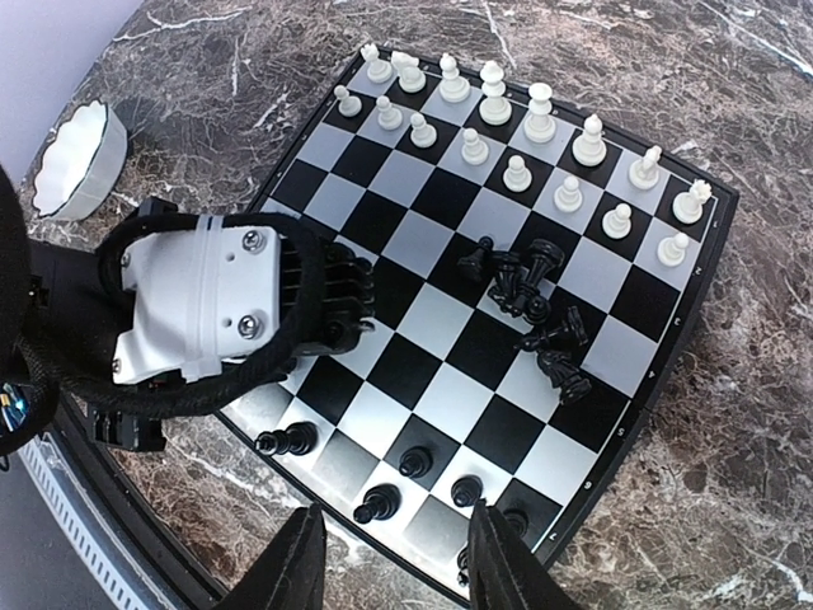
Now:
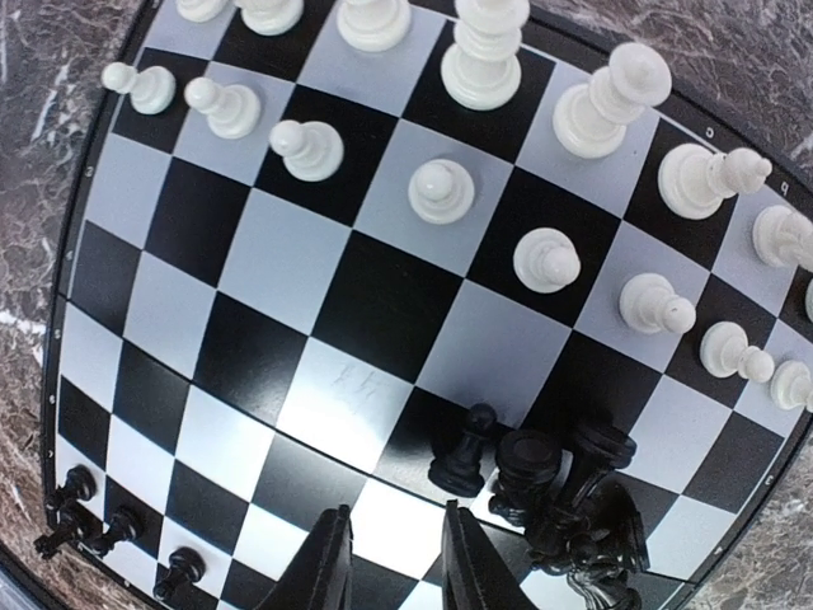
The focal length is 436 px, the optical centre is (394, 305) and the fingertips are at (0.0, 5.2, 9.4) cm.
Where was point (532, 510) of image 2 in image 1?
[512, 287]
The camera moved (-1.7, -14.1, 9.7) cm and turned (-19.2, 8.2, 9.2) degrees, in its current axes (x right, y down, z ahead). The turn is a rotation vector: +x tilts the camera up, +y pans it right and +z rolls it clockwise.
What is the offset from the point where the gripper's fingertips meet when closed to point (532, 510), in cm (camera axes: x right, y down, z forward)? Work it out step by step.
In image 1: (512, 287)
Lens distortion: noticeable, but triangulation still works here
Without the rotation = (512, 287) rotated by (19.2, -8.2, -9.2) degrees = (437, 121)
Disparity in y = 121 - 510 = -389 px
Pixels from centre = 121 - 305 = -184 px
Depth = (focal length * move down - pixels from centre * move ahead) / disparity = (436 * (-14.1) - (-184) * 9.7) / (-389) = (-6147.6 - (-1784.8)) / (-389) = -4362.8 / (-389) = 11.2 cm
Right of the camera: about 4.0 cm
Down from the camera: about 5.9 cm
Offset = (right, down, depth) - fingertips = (4.0, 5.9, 11.2) - (0.0, 5.2, 9.4) = (4.0, 0.7, 1.8) cm
If I closed now, would that point be between the fingertips? maybe
